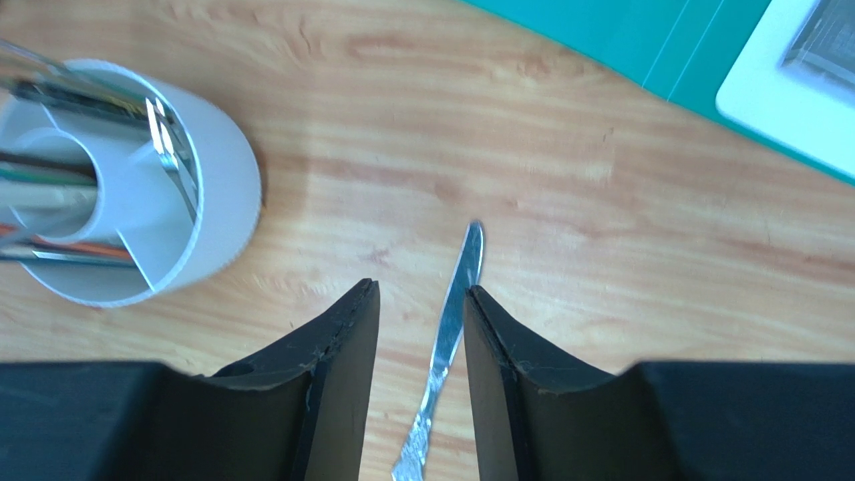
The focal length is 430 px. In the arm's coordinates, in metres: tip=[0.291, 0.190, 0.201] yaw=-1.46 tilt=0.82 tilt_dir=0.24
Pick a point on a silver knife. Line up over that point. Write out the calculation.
Silver knife: at (452, 331)
Going straight down, the gripper lands at: (456, 245)
Gap right in the picture ≈ -0.003 m
Gap up in the picture ≈ -0.068 m
Picture right, in the arm's axes = (cos(yaw), sin(yaw)) = (cos(-1.46), sin(-1.46)) = (0.111, -0.994)
Picture up, in the arm's axes = (-sin(yaw), cos(yaw)) = (0.994, 0.111)
Move = gap right × picture right + gap up × picture up = -0.003 × (0.111, -0.994) + (-0.068) × (0.994, 0.111) = (-0.068, -0.005) m
Goal = tip + move = (0.291, 0.190) + (-0.068, -0.005) = (0.223, 0.185) m
Length of the move = √((-0.068)² + (-0.005)²) = 0.068 m
Lined up before moving (within 0.02 m)? 0.068 ≥ 0.02, so no
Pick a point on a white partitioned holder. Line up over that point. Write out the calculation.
White partitioned holder: at (179, 249)
Going straight down, the gripper lands at: (456, 245)
Gap right in the picture ≈ -0.181 m
Gap up in the picture ≈ 0.002 m
Picture right, in the arm's axes = (cos(yaw), sin(yaw)) = (cos(-1.46), sin(-1.46)) = (0.111, -0.994)
Picture up, in the arm's axes = (-sin(yaw), cos(yaw)) = (0.994, 0.111)
Move = gap right × picture right + gap up × picture up = -0.181 × (0.111, -0.994) + 0.002 × (0.994, 0.111) = (-0.018, 0.180) m
Goal = tip + move = (0.291, 0.190) + (-0.018, 0.180) = (0.273, 0.370) m
Length of the move = √((-0.018)² + 0.180²) = 0.181 m
Lined up before moving (within 0.02 m)? 0.181 ≥ 0.02, so no
